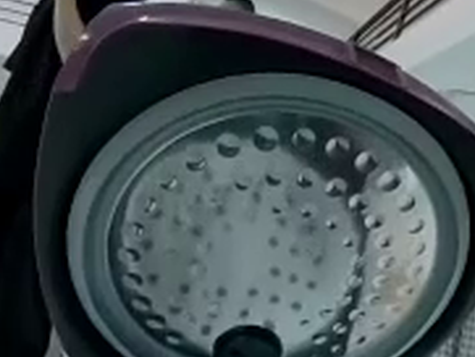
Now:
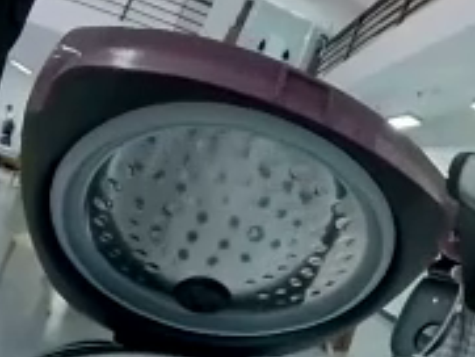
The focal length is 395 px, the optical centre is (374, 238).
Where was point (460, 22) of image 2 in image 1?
[460, 30]
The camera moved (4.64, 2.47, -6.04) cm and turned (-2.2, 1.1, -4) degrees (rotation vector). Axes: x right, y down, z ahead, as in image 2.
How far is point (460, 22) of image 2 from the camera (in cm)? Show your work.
In image 1: (460, 30)
Lens distortion: too large to triangulate
Depth ≈ 256.6 cm
